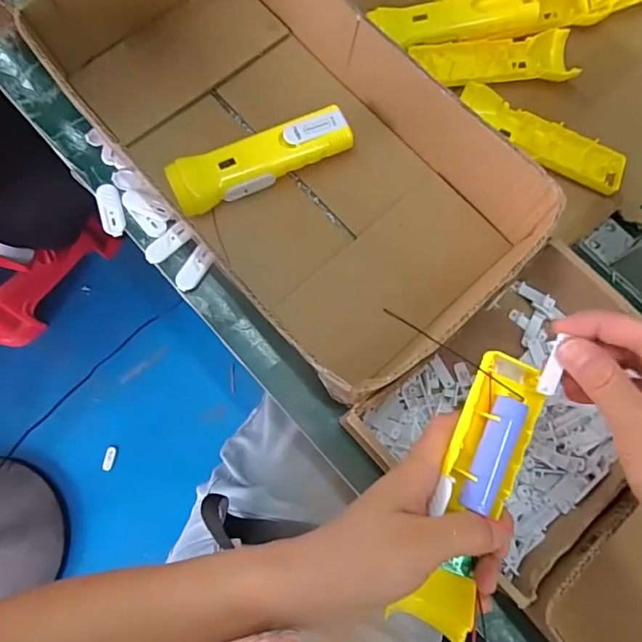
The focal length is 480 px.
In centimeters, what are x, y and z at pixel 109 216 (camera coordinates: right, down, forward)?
(-19.5, -9.6, 44.4)

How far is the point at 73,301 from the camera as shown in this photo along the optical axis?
1.199 meters

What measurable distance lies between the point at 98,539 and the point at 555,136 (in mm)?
1170

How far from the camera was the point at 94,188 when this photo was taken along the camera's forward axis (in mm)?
449

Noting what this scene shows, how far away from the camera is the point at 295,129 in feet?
1.368

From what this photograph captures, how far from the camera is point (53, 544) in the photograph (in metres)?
1.055

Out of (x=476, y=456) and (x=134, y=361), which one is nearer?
(x=476, y=456)

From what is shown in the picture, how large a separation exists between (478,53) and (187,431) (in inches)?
40.60

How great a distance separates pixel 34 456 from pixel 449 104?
1.014m

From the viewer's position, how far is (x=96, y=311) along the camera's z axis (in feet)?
3.987

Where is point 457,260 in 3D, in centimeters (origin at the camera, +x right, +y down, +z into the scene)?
(12.0, -5.3, 42.3)

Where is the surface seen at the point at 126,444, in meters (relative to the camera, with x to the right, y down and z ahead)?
(-0.454, 0.288, 1.123)

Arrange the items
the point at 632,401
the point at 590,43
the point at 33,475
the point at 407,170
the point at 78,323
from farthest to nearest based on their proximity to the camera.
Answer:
the point at 78,323
the point at 33,475
the point at 590,43
the point at 407,170
the point at 632,401

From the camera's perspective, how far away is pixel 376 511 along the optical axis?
254 mm

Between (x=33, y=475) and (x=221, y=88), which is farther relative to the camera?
(x=33, y=475)

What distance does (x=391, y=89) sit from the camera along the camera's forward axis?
421 mm

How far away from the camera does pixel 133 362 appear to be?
114.2 cm

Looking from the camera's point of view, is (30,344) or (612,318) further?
(30,344)

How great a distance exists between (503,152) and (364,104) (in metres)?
0.147

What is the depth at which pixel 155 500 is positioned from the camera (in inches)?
45.70

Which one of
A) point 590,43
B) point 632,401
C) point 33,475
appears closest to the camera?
point 632,401

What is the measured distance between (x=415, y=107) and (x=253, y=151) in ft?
0.473

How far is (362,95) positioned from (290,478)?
39.8 cm
